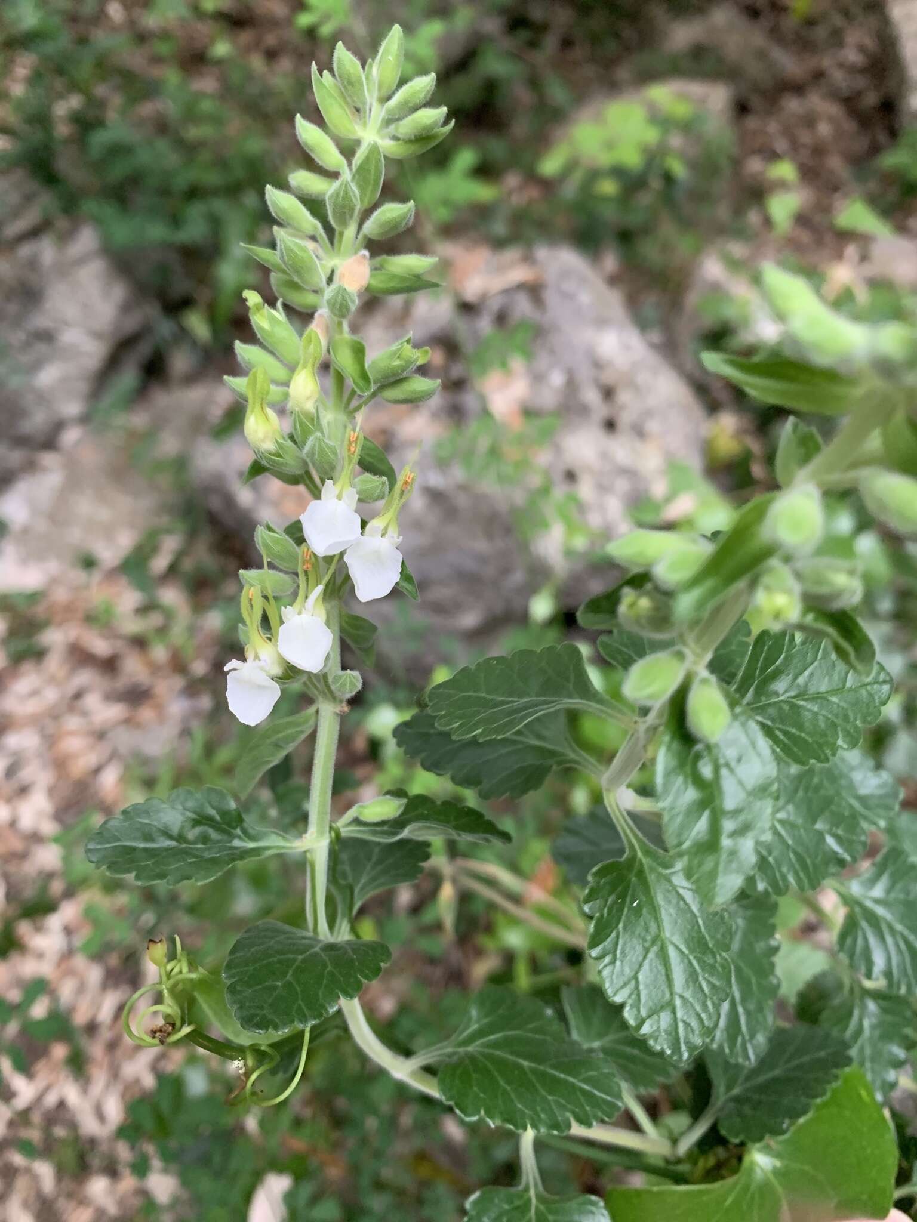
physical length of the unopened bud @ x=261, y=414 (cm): 1.3
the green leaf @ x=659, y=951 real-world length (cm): 3.3
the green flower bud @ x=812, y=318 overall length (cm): 1.5
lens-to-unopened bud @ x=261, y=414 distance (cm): 16.2
